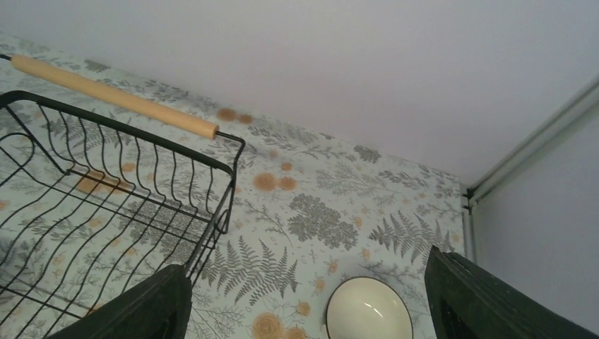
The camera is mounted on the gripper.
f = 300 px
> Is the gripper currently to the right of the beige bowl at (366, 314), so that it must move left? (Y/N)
N.
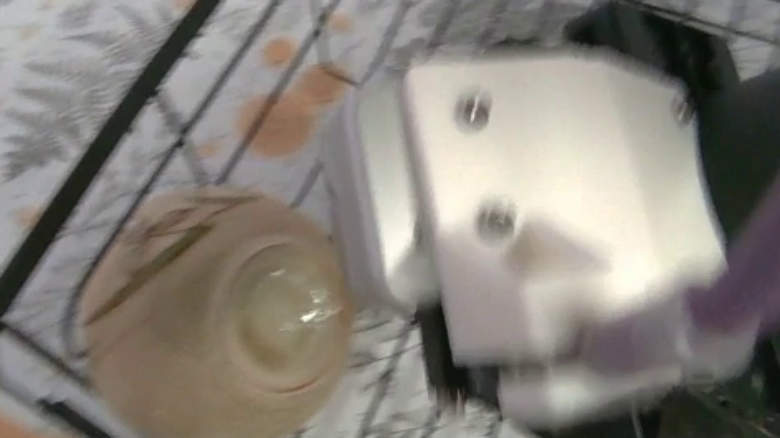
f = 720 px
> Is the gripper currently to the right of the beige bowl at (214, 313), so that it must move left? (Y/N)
Y.
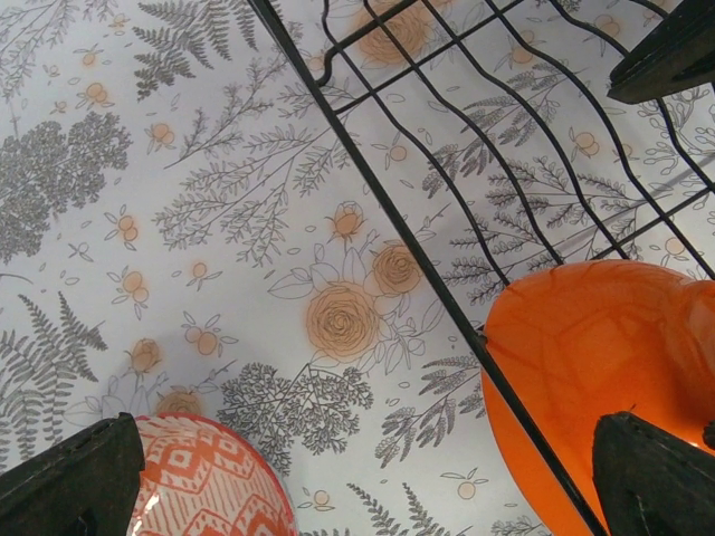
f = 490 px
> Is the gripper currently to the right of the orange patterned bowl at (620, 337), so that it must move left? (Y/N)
N.
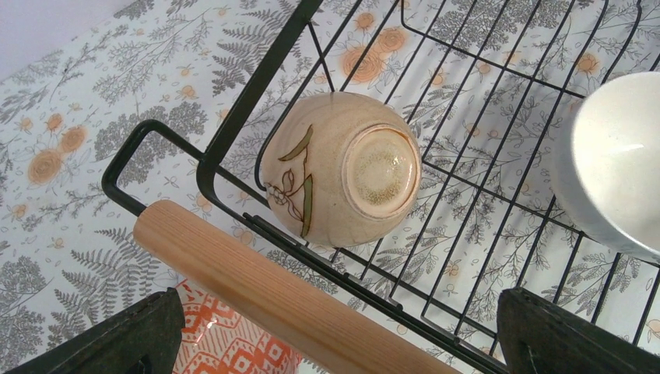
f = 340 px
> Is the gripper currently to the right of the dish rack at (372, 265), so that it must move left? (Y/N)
N.
